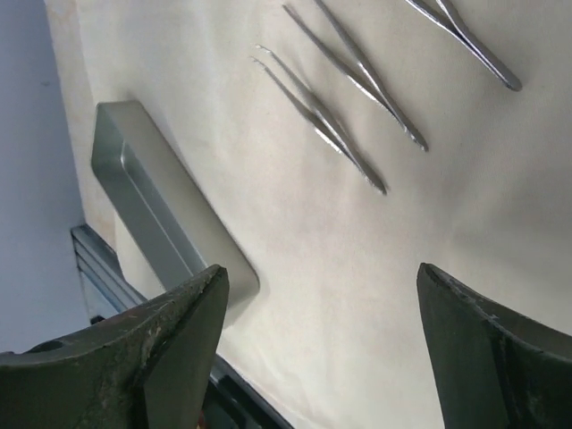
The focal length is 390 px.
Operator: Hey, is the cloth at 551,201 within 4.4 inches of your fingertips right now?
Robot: yes
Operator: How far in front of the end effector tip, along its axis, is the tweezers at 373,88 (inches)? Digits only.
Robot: 3.0
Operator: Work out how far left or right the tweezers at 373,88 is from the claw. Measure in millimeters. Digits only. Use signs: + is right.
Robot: +23
